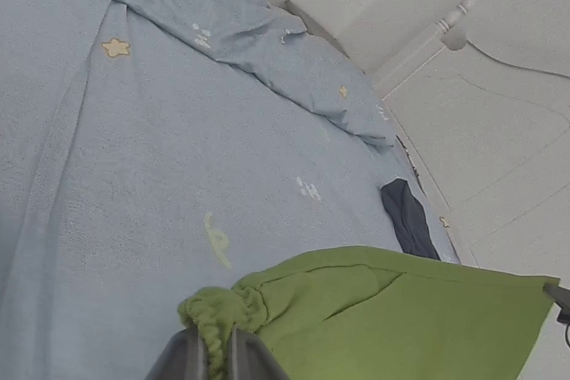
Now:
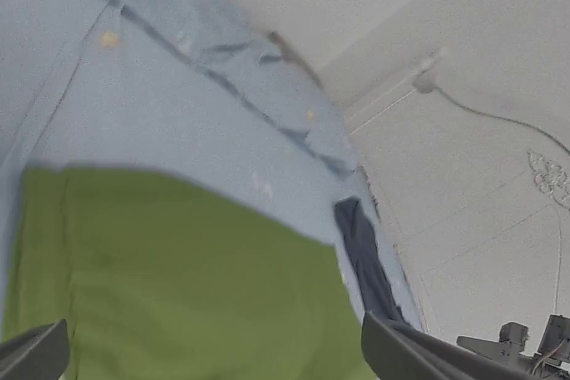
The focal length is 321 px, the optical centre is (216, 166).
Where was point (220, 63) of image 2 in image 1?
[243, 51]
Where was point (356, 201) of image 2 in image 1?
[402, 183]
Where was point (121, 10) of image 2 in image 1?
[126, 8]
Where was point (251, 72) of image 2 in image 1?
[276, 55]
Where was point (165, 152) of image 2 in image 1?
[202, 174]
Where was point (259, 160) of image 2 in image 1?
[300, 156]
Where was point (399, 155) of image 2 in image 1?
[435, 119]
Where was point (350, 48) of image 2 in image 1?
[369, 7]
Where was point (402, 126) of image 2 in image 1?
[435, 87]
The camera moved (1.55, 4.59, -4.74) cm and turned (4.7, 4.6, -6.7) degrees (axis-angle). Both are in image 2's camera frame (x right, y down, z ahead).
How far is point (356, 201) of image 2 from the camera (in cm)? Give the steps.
Same point in image 1: (402, 183)
Lens distortion: too large to triangulate
Estimated depth: about 67.2 cm
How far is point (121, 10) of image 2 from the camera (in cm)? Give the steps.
Same point in image 1: (126, 8)
Lens distortion: too large to triangulate
Estimated depth: about 46.8 cm
